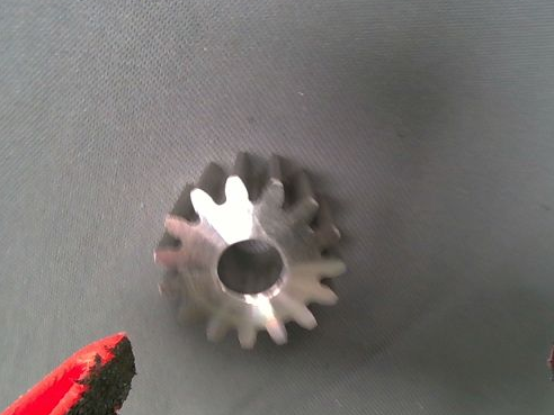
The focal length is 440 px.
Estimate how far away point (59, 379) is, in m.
0.076
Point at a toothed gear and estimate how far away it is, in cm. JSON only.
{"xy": [194, 245], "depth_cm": 10.2}
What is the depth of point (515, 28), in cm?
10.6
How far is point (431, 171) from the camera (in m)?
0.119
